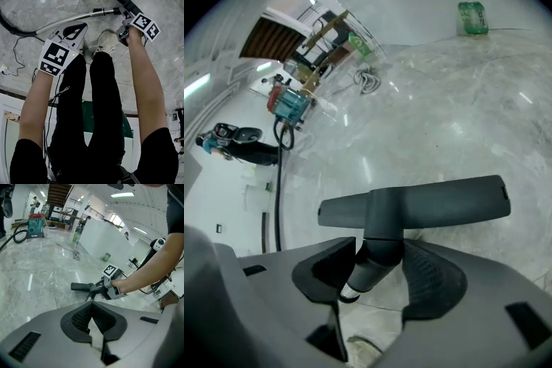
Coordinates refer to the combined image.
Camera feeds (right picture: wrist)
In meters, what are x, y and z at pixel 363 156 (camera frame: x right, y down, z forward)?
(-0.009, -0.059, 0.236)

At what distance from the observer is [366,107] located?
0.945 feet

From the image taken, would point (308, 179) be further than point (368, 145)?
Yes

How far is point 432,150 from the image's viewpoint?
14.3 centimetres

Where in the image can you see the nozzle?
(412, 204)

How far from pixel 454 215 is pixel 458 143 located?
11.0 cm

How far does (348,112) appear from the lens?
0.353 meters

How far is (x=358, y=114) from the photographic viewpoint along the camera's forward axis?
0.304m

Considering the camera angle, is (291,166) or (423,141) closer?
(423,141)

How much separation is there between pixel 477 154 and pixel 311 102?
1.291 meters

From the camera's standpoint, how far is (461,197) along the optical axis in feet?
0.247

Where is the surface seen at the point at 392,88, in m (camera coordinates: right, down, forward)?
(0.062, -0.262, 0.237)

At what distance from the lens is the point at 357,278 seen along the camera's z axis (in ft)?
0.297

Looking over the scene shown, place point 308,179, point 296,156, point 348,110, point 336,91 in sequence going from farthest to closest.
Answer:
point 296,156, point 336,91, point 308,179, point 348,110

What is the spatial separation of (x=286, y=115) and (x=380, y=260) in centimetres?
134.0

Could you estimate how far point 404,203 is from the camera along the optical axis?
0.096m

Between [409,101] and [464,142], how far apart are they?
14.9 cm

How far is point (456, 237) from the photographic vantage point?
97 millimetres
